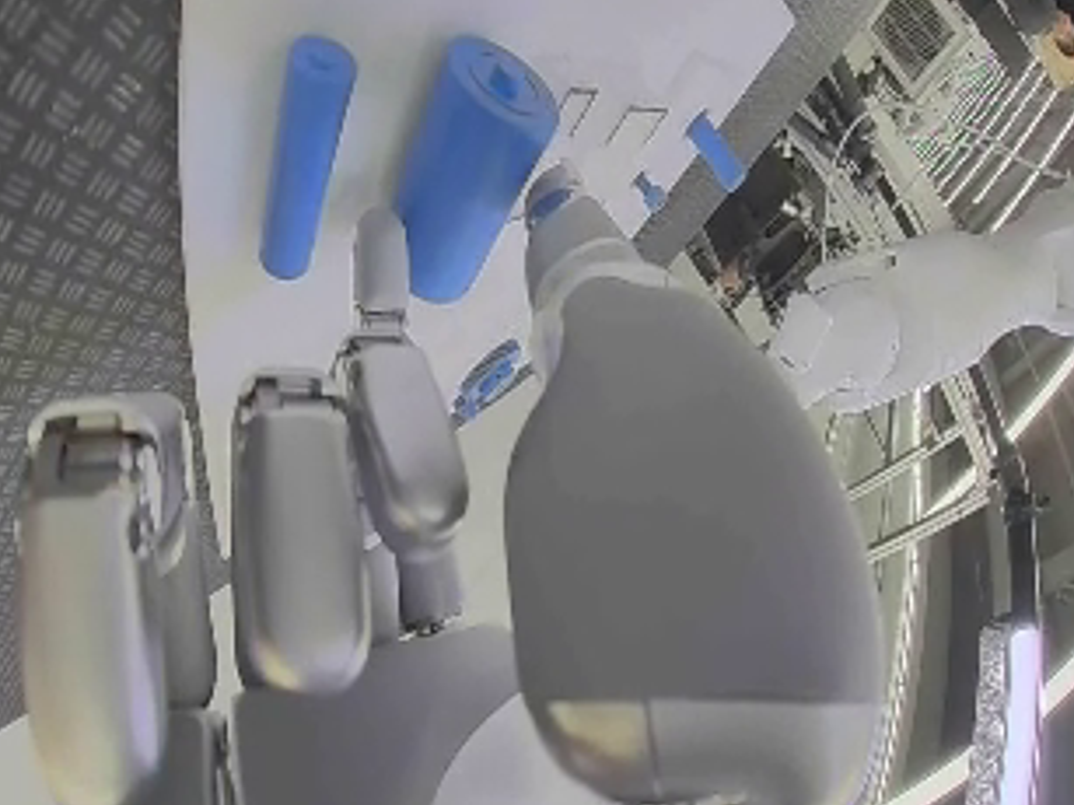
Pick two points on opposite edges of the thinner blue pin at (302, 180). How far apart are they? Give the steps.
Actual span ≈ 5.0 cm
Opposite edges: (286, 279), (326, 41)
Apparent span = sqrt((326 - 286)^2 + (279 - 41)^2) = 241 px
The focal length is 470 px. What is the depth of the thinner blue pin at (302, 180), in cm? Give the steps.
Depth = focal length * actual span / apparent span = 470 * 5.0 / 241 = 9.8 cm
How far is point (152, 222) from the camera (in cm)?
9.8
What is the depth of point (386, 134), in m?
0.129
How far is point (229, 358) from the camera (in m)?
0.156
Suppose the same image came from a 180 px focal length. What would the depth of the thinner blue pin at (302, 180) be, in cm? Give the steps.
Depth = focal length * actual span / apparent span = 180 * 5.0 / 241 = 3.7 cm
